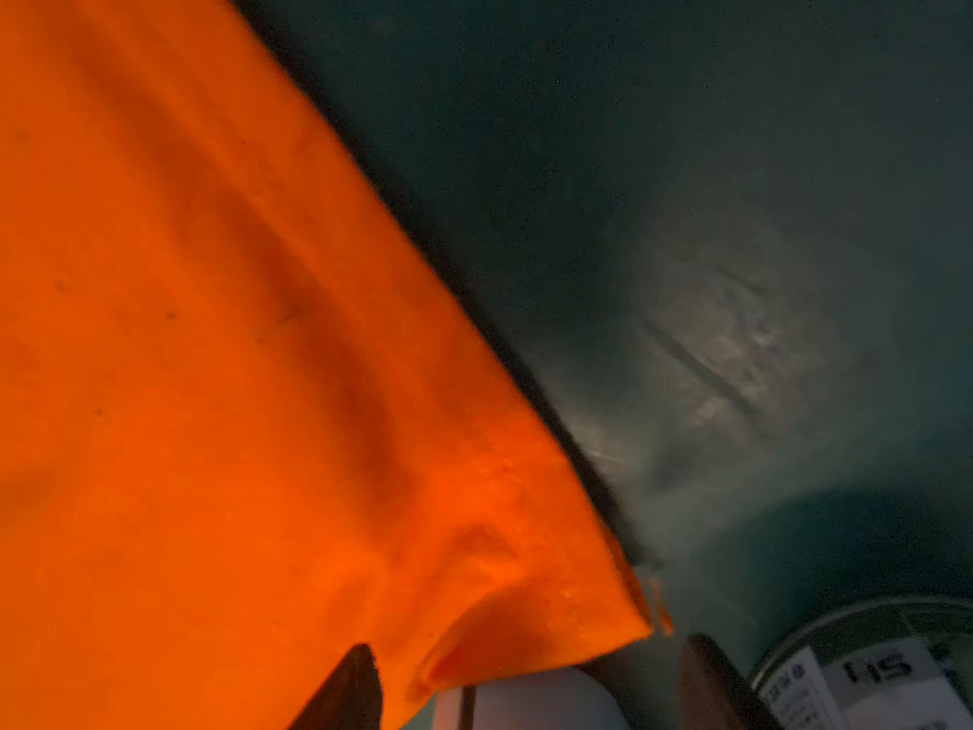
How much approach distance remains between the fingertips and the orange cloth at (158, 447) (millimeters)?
32 mm

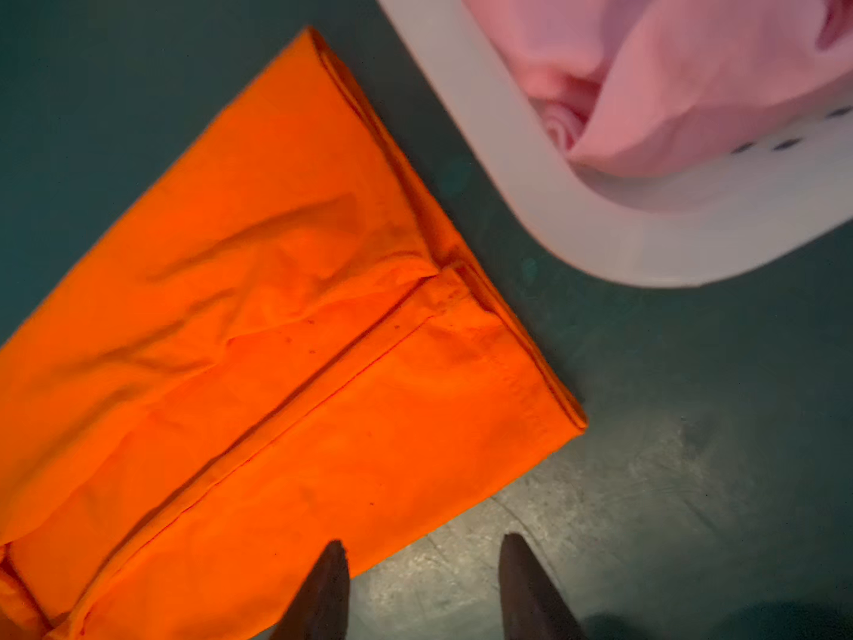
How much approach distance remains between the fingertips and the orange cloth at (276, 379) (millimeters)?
124 mm

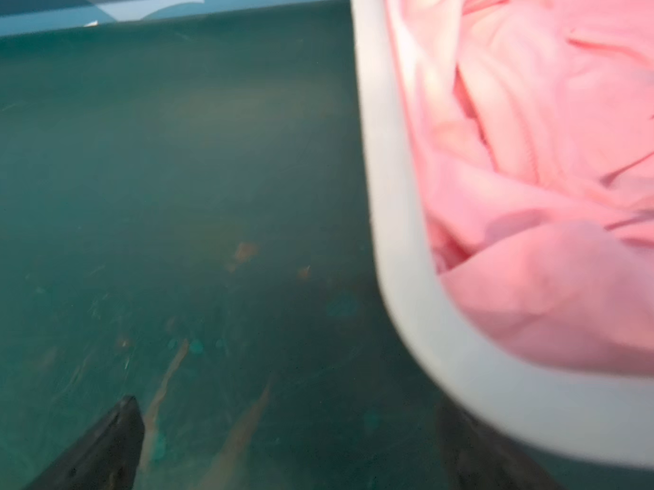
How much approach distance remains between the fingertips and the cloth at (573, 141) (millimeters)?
81 mm

